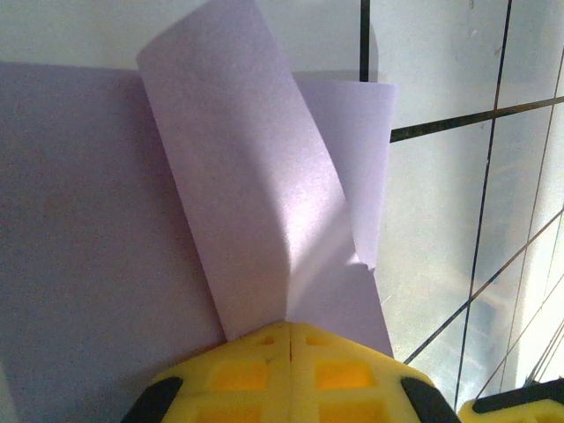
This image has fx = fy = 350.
Find the depth of the surface at (211,104). A rough figure will do.
6cm

Which object, the surface at (117,325) or the surface at (401,18), has more distance to the camera?
the surface at (401,18)

The surface at (477,295) farther than the surface at (380,308) by? A rough figure will do.
8cm

Distance, the surface at (117,325) to the surface at (547,280)? A rough figure will do.
41cm

What distance separates the surface at (547,280) from the camera? A rough figure will do.
34cm

